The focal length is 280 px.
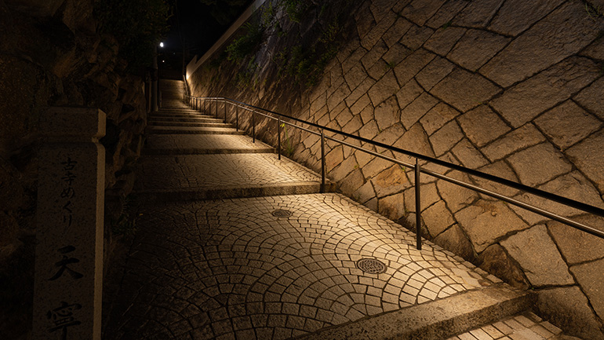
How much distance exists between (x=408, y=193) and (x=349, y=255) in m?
1.39

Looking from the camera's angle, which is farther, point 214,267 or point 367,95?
point 367,95

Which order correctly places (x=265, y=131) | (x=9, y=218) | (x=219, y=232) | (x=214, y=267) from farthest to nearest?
(x=265, y=131) → (x=219, y=232) → (x=214, y=267) → (x=9, y=218)

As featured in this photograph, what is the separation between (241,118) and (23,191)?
8.55 metres

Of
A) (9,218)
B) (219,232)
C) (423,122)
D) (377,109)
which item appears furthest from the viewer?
(377,109)

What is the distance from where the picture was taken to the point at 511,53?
3137 mm

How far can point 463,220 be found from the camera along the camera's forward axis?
3.10 metres

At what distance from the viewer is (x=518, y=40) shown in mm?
3111

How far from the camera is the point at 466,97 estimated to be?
134 inches

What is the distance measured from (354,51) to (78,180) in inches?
203

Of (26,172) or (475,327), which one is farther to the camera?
(475,327)

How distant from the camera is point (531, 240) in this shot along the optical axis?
2525 millimetres

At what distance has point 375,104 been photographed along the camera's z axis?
4.66 metres

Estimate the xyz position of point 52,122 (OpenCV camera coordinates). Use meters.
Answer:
(-1.23, -0.24, 1.40)

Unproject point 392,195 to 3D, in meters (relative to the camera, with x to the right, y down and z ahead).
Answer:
(1.27, 0.35, 3.97)

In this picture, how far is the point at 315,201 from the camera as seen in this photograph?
448 cm

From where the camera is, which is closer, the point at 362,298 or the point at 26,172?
the point at 26,172

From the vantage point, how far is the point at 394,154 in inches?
160

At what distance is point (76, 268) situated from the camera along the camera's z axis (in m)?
1.40

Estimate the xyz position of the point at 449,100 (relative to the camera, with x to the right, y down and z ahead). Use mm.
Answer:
(1882, -889, 3594)

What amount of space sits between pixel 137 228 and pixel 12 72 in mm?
2067

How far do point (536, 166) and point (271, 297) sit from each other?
269 cm

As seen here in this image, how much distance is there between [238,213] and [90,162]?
2443mm
